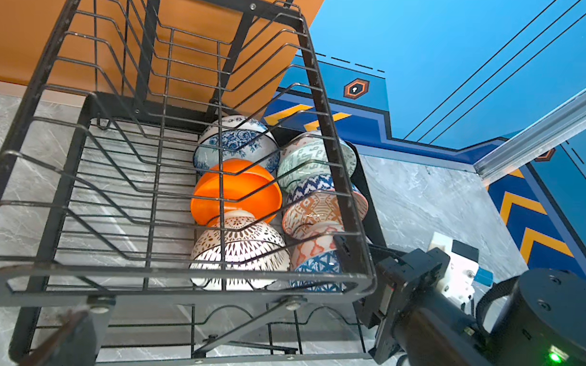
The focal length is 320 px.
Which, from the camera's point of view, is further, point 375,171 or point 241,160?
point 375,171

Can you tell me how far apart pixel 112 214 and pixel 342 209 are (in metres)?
0.302

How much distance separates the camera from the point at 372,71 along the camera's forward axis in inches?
21.02

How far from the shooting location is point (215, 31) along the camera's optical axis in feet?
1.365

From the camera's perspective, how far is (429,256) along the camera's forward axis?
30.8 centimetres

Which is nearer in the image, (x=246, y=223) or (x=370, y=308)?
(x=370, y=308)

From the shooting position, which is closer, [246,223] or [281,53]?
[246,223]

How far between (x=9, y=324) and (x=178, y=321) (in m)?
0.163

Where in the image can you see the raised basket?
[154, 277]

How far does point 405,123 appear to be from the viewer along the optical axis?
67.4 centimetres

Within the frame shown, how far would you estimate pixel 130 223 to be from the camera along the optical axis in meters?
0.393

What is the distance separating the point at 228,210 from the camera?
0.396m

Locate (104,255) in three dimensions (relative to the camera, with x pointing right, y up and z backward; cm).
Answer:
(-22.2, -7.9, -36.4)

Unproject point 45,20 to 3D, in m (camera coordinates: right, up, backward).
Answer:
(-0.312, 0.191, -0.353)

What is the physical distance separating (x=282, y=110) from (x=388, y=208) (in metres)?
0.254

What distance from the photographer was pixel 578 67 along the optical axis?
61.8 cm

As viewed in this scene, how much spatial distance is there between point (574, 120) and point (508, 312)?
2.164 ft

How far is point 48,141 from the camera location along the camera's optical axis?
388 millimetres
